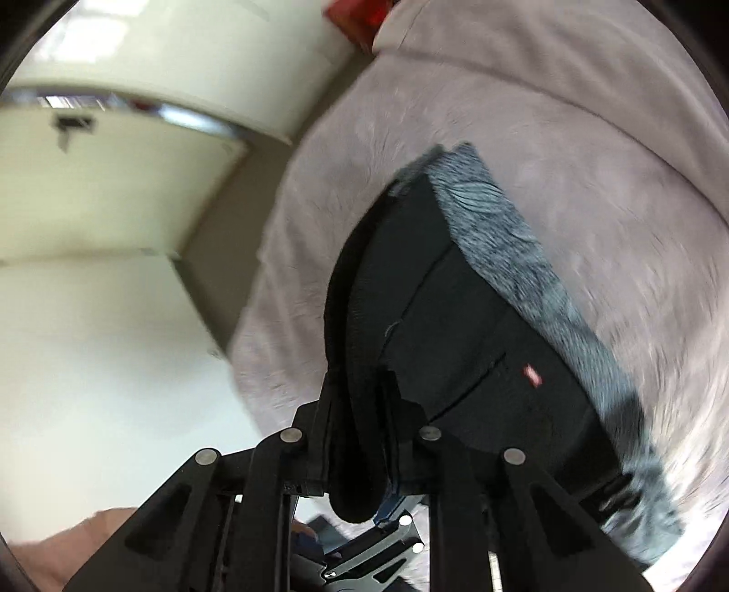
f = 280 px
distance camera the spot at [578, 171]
About 149 millimeters from the camera.

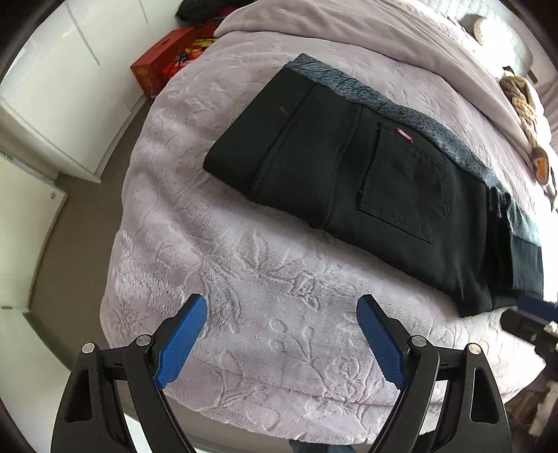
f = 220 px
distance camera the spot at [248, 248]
About 168 millimeters from the camera.

